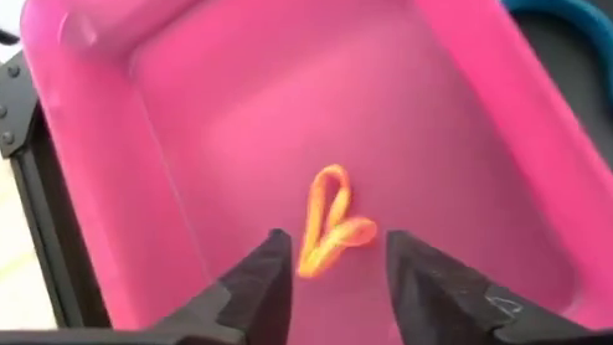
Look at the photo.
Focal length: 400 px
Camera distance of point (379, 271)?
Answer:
0.198 metres
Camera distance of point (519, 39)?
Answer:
0.129 metres
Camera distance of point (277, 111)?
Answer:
0.222 metres
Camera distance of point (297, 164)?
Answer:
0.216 metres
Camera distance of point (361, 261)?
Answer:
0.201 metres
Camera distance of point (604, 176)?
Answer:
0.117 metres
